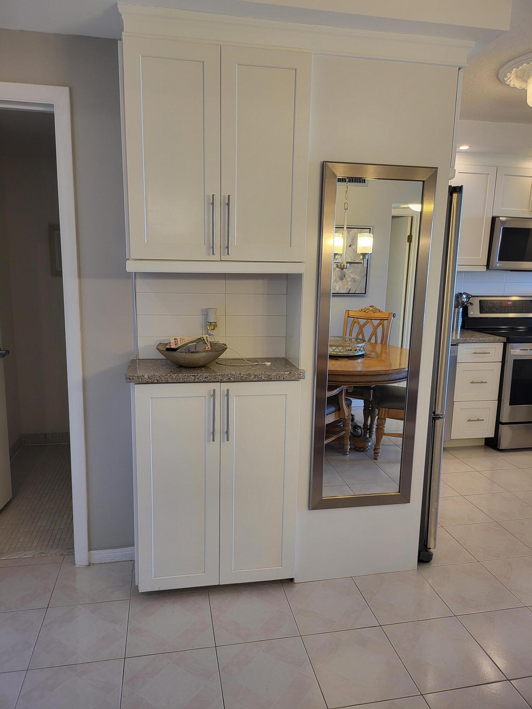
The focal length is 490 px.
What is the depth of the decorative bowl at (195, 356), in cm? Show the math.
Opposite edges: (156, 348), (227, 347)
Actual size ≈ 30.4 cm
Size in pixels = √((227 − 156)² + (348 − 347)²) = 71 px
Depth = focal length × actual size / size in pixels = 490 × 30.4 / 71 = 209.8 cm
